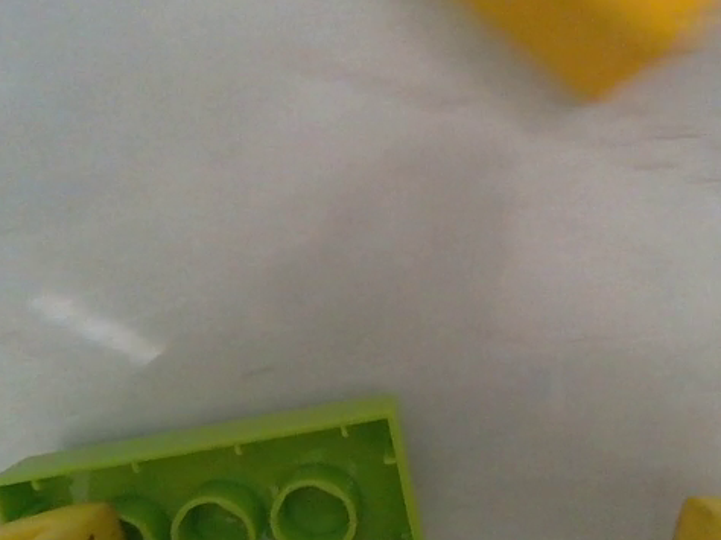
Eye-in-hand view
The z-distance from the camera to the spot at <356, 339> is 97 mm.
The spot at <221, 130> lies at roughly 96 mm from the camera.
From the look of it, the spot at <88, 40> is 97 mm from the camera.
